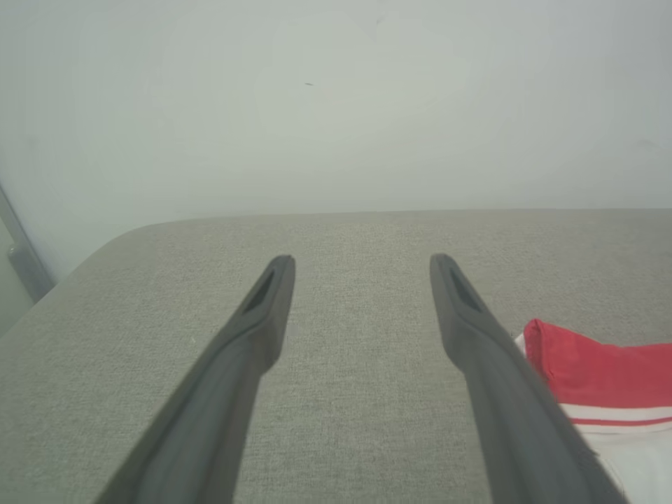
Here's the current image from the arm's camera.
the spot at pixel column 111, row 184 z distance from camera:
27.5 inches
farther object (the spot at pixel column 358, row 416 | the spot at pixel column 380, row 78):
the spot at pixel column 380, row 78
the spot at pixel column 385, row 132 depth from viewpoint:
24.2 inches
